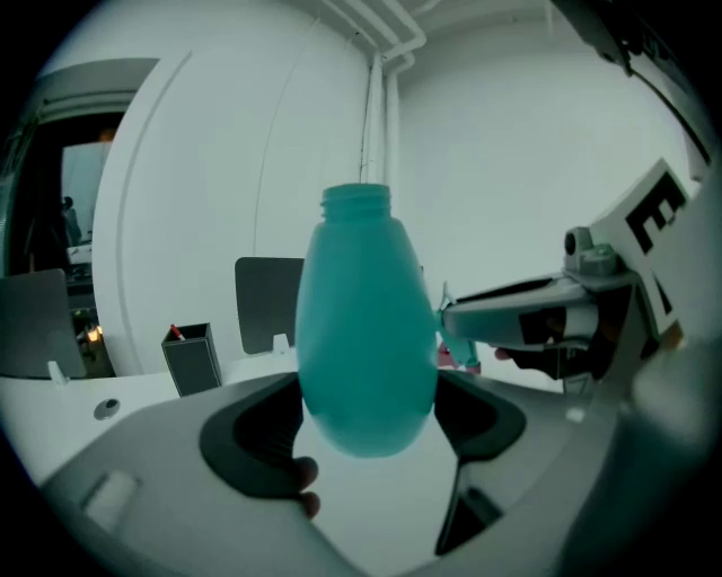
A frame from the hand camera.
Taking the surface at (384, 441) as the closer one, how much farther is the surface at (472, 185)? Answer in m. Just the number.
0.611
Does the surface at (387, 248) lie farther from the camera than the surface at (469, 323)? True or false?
False.
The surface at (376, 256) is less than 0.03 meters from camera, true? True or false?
False.
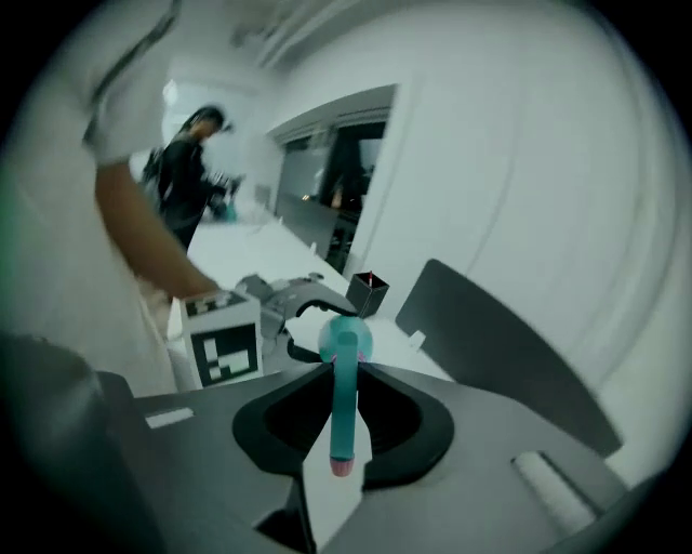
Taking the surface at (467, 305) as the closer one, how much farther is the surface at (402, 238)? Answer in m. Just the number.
0.362
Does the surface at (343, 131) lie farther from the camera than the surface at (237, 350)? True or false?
True.
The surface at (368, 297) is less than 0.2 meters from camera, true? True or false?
False.
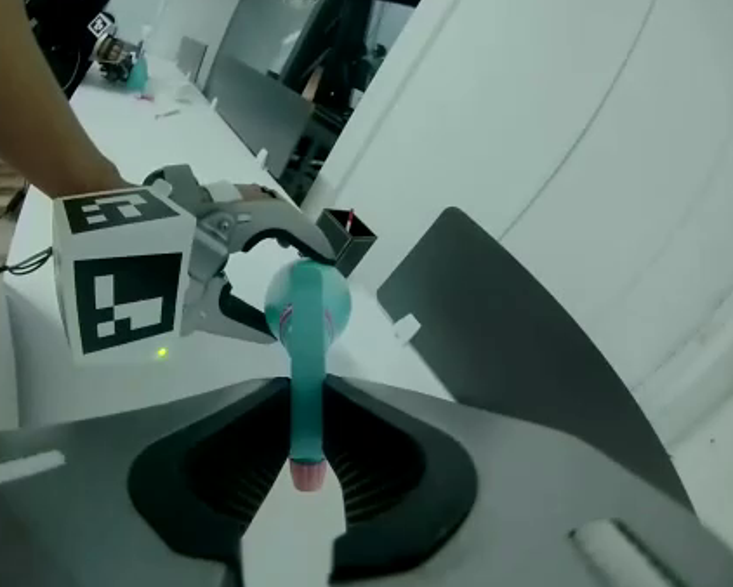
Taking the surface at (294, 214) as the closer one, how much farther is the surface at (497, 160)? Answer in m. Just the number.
0.376
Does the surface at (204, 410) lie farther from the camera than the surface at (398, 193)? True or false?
False.
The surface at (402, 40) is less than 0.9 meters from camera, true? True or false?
True.
